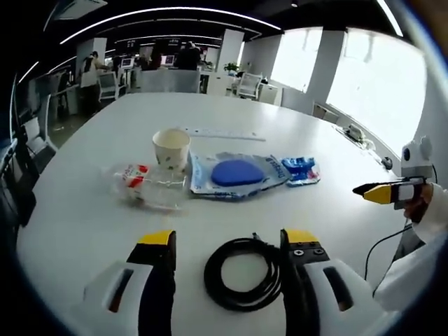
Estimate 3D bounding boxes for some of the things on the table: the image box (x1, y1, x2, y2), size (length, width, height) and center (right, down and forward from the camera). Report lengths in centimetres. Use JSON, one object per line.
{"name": "clear plastic bottle", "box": [102, 164, 187, 210], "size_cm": [15.6, 4.6, 5.6], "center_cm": [-13.7, 3.3, 21.0]}

